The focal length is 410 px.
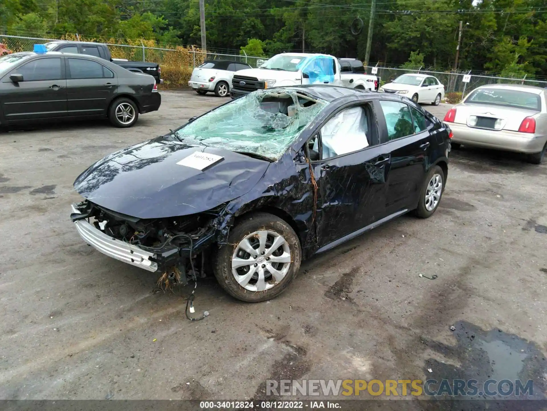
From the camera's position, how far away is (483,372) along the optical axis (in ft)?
9.29

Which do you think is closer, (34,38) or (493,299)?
(493,299)

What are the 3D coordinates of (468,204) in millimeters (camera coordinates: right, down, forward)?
(2984, -11, 6238)

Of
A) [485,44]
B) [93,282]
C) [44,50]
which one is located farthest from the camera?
[485,44]

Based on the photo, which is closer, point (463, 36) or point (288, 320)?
point (288, 320)

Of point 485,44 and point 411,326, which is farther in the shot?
point 485,44

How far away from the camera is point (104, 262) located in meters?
3.88

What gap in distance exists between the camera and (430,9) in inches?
1925

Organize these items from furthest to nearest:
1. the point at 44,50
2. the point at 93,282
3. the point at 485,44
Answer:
the point at 485,44
the point at 44,50
the point at 93,282

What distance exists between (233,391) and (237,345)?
420mm

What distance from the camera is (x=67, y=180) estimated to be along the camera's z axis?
6109 mm

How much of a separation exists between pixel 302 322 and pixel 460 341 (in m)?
1.22

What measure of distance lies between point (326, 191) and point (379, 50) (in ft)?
199

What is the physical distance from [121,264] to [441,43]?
54.3 m

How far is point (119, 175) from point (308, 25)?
2726 inches

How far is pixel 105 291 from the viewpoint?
3434mm

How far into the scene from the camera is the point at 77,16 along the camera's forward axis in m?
43.5

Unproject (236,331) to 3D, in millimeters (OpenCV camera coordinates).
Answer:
(-278, 945, 3064)

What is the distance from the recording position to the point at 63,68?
8633mm

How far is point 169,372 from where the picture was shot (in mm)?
2641

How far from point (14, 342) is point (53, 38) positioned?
2860cm

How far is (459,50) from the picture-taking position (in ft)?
162

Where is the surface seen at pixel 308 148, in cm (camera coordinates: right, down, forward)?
(31, -51, 367)
